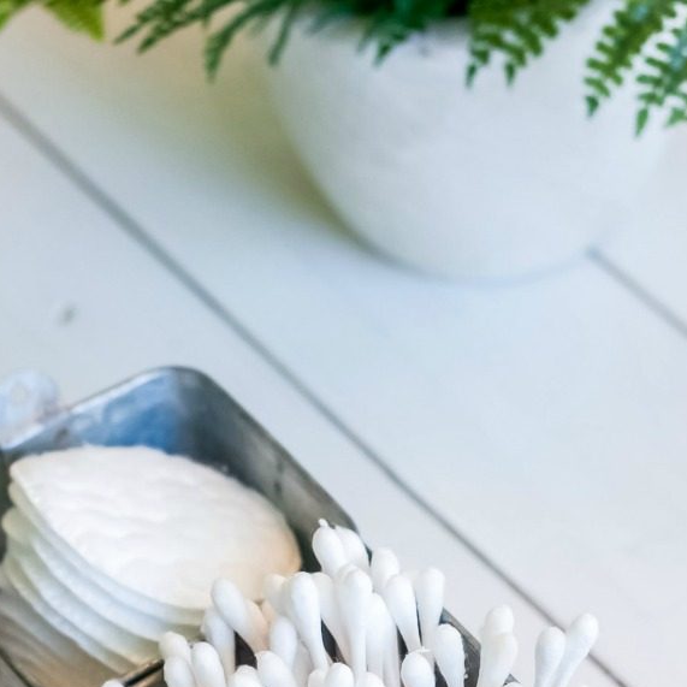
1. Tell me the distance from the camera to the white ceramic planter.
693mm
